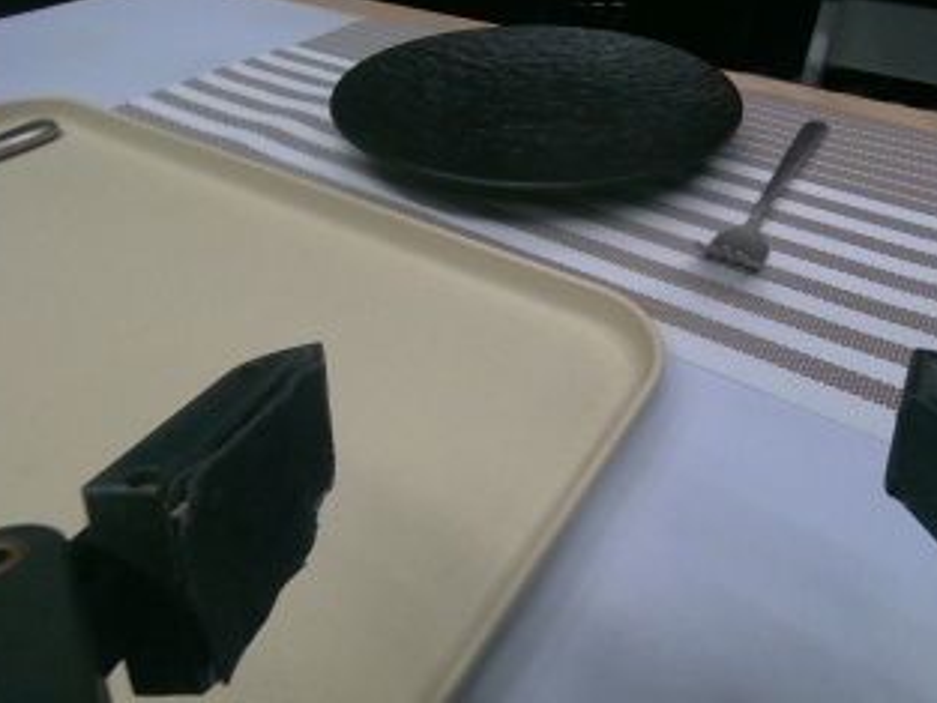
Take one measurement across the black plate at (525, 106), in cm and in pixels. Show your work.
Physical span: about 20.3 cm
Opposite edges: (330, 106), (740, 106)
Span in the image = 740 - 330 = 410 px
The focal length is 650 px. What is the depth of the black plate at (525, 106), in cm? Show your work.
Distance = focal length * physical span / span in the image = 650 * 20.3 / 410 = 32.2 cm
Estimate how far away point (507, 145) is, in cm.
31.8
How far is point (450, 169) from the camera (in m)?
0.290
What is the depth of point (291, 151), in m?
0.332
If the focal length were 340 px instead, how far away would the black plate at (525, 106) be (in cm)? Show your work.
Distance = focal length * physical span / span in the image = 340 * 20.3 / 410 = 16.8 cm
